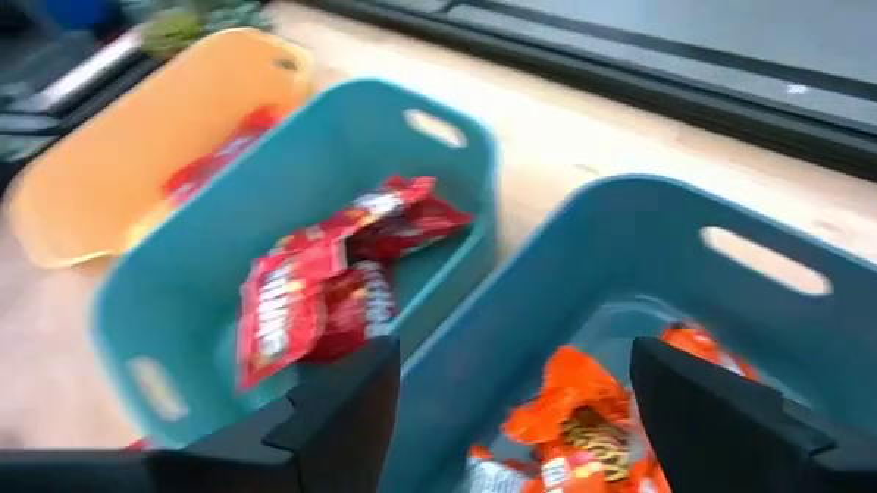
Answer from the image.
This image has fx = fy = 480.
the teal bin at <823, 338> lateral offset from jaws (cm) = right by 12.1
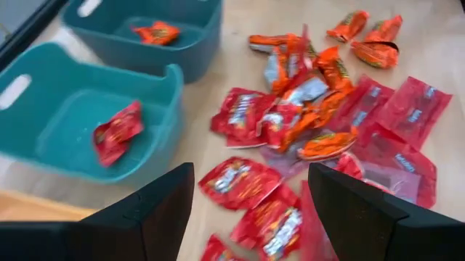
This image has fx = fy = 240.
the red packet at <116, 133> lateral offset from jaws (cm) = left by 15.6
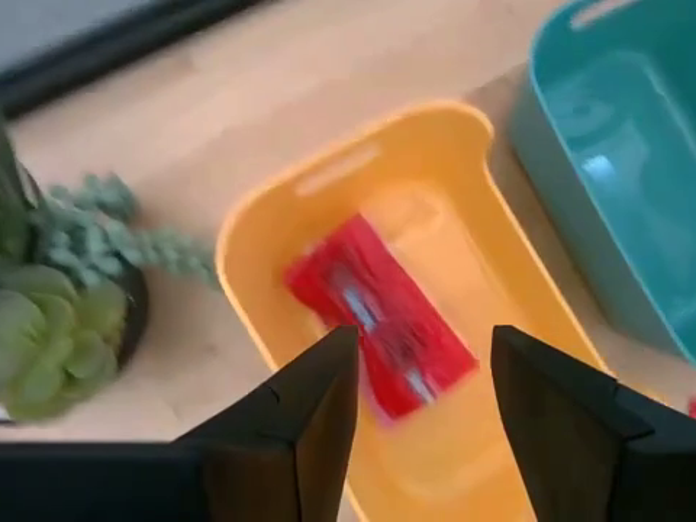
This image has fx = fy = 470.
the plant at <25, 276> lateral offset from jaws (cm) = left by 16.7
